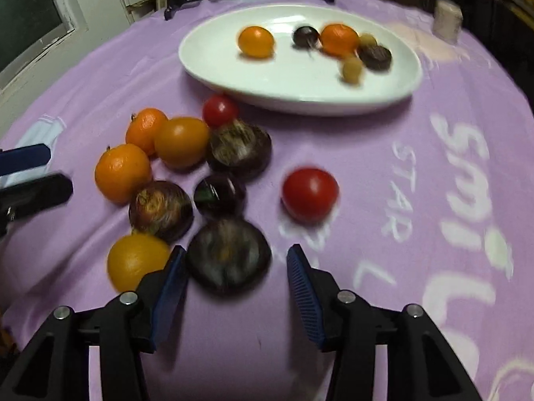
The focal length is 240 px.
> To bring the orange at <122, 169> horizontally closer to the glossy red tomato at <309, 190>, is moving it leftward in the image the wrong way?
yes
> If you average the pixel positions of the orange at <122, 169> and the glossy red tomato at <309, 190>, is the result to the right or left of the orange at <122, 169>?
right
